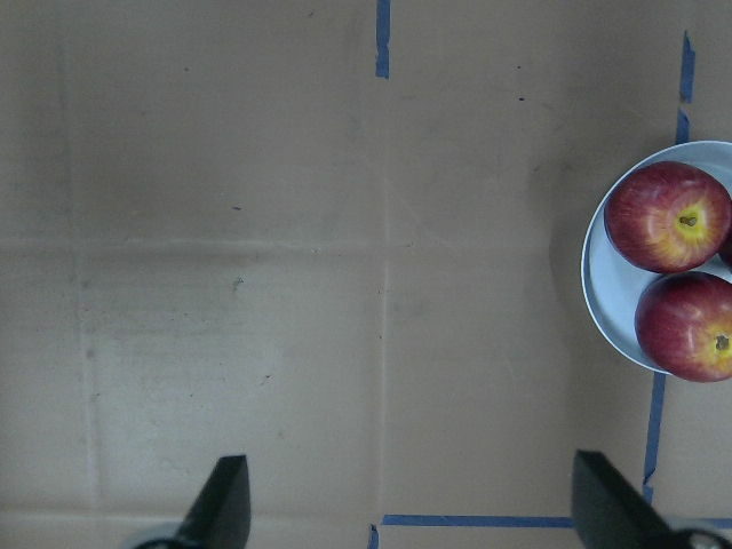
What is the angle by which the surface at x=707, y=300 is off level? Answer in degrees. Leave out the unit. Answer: 38
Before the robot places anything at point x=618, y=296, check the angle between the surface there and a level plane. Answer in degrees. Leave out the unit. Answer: 1
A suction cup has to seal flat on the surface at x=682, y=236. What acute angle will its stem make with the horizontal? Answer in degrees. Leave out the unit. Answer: 85
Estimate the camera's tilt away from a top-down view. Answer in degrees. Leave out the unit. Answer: 8
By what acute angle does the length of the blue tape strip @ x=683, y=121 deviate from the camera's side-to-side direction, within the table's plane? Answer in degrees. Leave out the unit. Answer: 88
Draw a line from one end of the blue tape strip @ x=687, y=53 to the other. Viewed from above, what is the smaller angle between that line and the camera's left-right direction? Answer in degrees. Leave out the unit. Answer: 87
